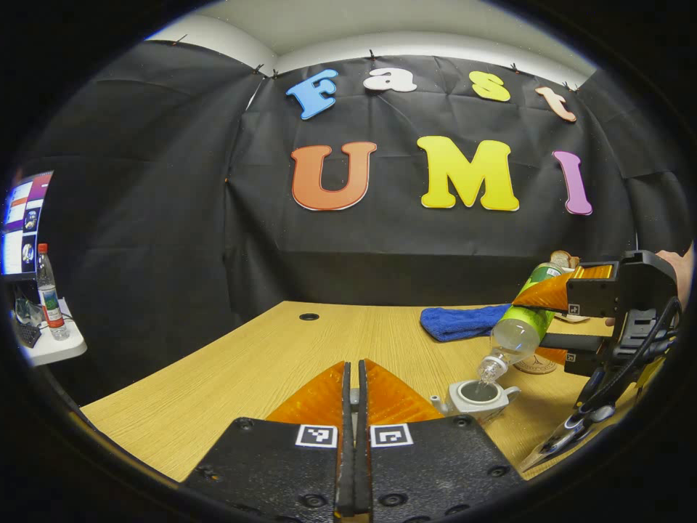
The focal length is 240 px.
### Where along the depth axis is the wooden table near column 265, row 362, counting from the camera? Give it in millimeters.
326 mm

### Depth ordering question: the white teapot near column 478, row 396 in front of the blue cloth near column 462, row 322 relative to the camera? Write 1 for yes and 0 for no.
1

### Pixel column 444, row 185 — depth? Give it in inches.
26.0 in

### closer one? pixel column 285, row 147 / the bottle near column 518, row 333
the bottle near column 518, row 333

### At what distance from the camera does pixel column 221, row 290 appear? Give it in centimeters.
73.5 cm

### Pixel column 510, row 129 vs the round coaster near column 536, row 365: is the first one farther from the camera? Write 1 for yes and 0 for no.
1

